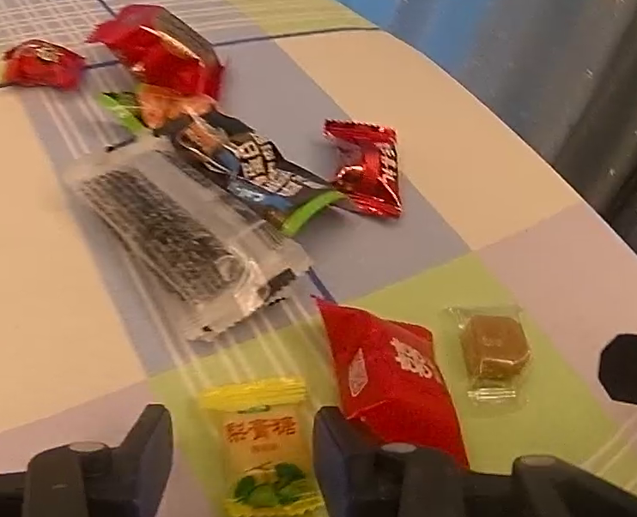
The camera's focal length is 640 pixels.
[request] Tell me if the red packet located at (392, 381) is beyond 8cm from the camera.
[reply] yes
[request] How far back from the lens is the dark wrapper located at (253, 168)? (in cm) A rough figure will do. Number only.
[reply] 25
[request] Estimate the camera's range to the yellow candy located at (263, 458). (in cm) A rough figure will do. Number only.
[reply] 17
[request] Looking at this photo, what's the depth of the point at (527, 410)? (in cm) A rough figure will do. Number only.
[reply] 22
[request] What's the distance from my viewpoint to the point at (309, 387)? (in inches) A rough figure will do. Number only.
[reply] 8
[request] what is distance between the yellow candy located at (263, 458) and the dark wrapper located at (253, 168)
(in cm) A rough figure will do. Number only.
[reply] 12
